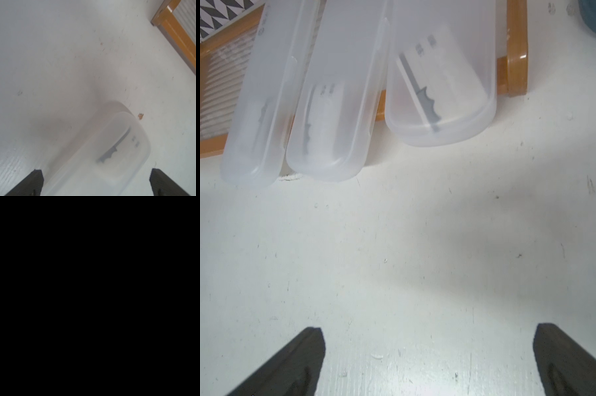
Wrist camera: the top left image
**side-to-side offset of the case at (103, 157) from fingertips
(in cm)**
Right by 2 cm

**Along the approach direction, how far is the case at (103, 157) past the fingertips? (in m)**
0.05 m

